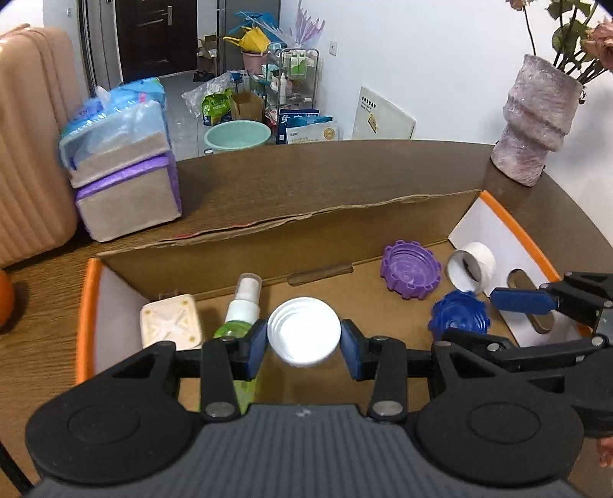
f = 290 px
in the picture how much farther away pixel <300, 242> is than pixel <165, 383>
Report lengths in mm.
Pixel <300, 242> sits 131 mm further back.

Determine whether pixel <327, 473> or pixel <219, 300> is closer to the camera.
It looks like pixel <327, 473> is nearer.

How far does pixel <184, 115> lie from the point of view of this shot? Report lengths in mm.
Depth: 2261 mm.

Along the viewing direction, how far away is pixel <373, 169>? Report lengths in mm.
359 mm.

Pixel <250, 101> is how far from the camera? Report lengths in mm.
That's 1883 mm.

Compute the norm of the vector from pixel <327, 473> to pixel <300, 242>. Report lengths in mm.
Around 168 mm.

